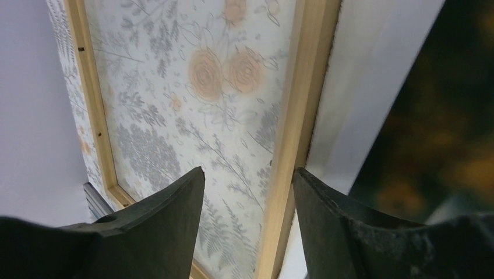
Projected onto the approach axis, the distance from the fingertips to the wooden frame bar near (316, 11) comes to 4.1 centimetres.
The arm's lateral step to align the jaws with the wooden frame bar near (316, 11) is 3.2 centimetres to the right.
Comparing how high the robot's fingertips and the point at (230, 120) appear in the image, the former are lower.
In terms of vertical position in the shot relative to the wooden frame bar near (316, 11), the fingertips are further down.
